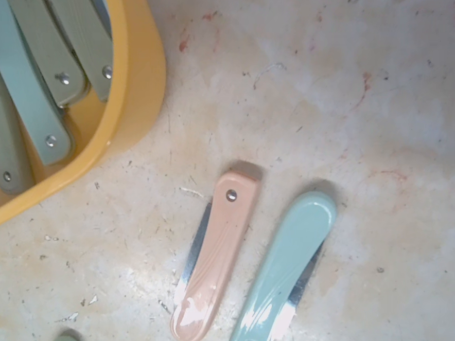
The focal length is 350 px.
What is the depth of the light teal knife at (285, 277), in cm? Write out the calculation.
True size ~ 2.5 cm
Edge pixels: (260, 267), (305, 286)
Size in the image = sqrt((305 - 260)**2 + (286 - 267)**2) = 49 px
Depth = focal length * true size / size in the image = 350 * 2.5 / 49 = 17.9 cm
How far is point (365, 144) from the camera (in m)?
0.161
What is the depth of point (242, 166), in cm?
18.0
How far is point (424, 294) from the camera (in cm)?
16.9
